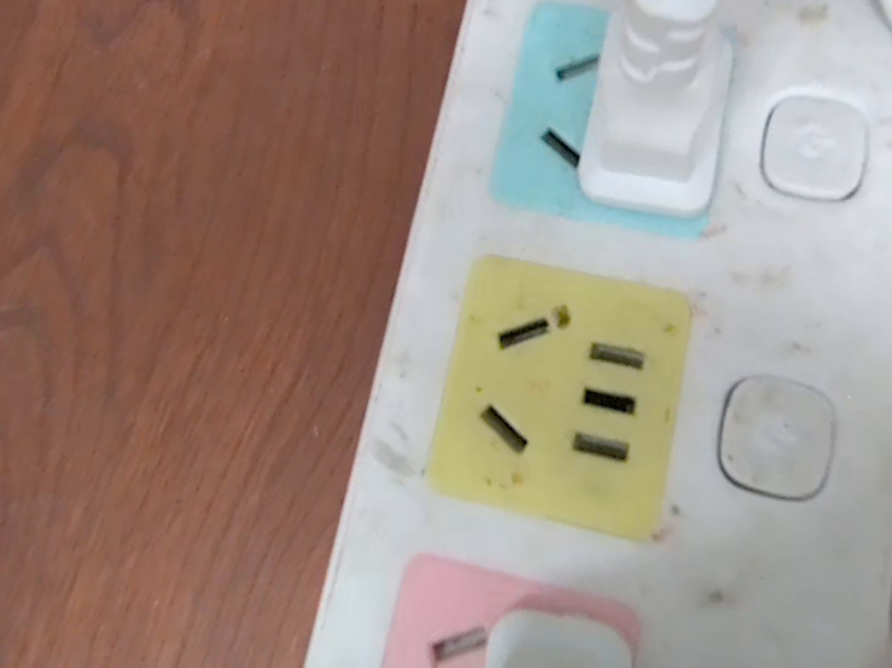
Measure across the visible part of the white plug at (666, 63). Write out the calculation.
Physical size ≈ 1.9 cm
Edges: (601, 53), (730, 73)
Size in pixels = √((730 − 601)² + (73 − 53)²) = 131 px
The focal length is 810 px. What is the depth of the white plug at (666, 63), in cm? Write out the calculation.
Distance = focal length × physical size ÷ size in pixels = 810 × 1.9 ÷ 131 = 11.7 cm
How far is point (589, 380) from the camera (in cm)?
11.8
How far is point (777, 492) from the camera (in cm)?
11.2
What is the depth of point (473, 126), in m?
0.130
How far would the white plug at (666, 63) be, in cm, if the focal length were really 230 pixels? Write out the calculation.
Distance = focal length × physical size ÷ size in pixels = 230 × 1.9 ÷ 131 = 3.3 cm
